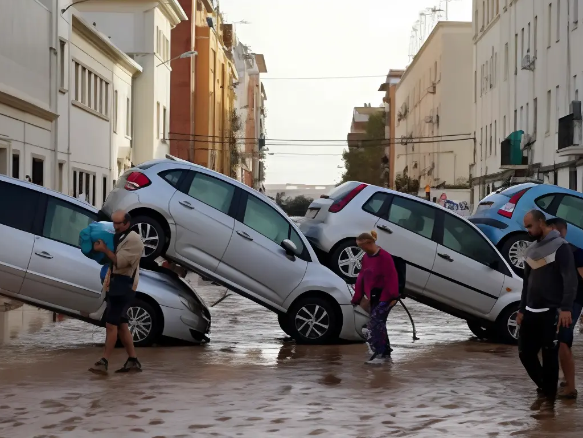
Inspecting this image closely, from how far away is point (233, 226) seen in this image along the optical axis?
15.1 meters

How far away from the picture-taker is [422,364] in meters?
13.6

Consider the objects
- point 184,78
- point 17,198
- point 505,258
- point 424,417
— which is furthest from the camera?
point 184,78

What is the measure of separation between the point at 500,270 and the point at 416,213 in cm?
135

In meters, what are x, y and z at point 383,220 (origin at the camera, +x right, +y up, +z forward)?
(1.20, -0.02, 16.12)

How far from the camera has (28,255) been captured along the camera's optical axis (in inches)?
558

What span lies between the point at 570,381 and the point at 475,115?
2269 inches

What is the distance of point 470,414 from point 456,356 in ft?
15.8

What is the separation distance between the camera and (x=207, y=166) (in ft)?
262

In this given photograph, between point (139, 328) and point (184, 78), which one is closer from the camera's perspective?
point (139, 328)

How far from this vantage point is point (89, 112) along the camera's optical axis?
43393 millimetres

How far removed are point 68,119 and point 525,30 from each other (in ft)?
69.6

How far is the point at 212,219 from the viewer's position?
1500 cm

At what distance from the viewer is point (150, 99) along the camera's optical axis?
192ft

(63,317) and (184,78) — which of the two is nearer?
(63,317)

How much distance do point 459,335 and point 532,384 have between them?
6.25 meters

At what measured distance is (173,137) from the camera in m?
75.4

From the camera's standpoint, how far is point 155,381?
11.4 metres

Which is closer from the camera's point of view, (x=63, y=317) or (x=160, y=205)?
(x=160, y=205)

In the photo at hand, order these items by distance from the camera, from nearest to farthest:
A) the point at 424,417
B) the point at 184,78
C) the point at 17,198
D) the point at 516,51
1. the point at 424,417
2. the point at 17,198
3. the point at 516,51
4. the point at 184,78

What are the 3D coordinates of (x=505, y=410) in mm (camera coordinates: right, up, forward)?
(1728, -1544, 9964)

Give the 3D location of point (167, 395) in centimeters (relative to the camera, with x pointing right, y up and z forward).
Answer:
(-106, -150, 1053)

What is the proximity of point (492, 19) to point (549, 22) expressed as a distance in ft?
48.4
